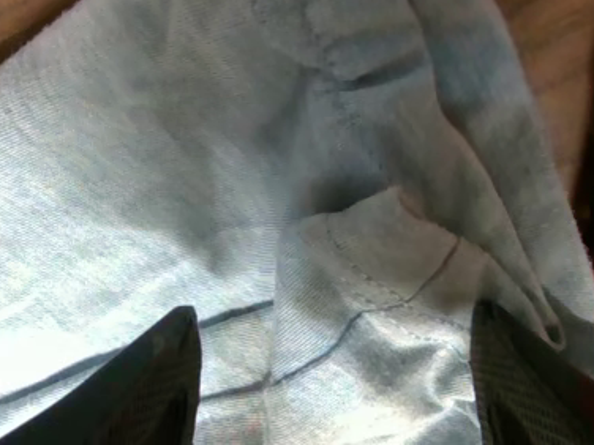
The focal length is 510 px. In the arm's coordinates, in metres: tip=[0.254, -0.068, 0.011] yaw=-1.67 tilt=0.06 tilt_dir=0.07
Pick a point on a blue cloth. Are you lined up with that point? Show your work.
Blue cloth: at (353, 256)
Going straight down, the gripper lands at: (331, 324)
Offset right in the image ≈ 0.003 m
Offset up in the image ≈ 0.015 m
Image right, in the arm's axes = (cos(yaw), sin(yaw)) = (cos(-1.67), sin(-1.67)) = (-0.099, -0.995)
Image up, in the arm's axes = (-sin(yaw), cos(yaw)) = (0.995, -0.099)
Move = offset right × image right + offset up × image up = 0.003 × (-0.099, -0.995) + 0.015 × (0.995, -0.099) = (0.015, -0.004) m
Goal = tip + move = (0.254, -0.068) + (0.015, -0.004) = (0.269, -0.072) m
Distance to move = √(0.015² + (-0.004)²) = 0.016 m
Lined up (within 0.02 m)? 0.016 < 0.02, so yes
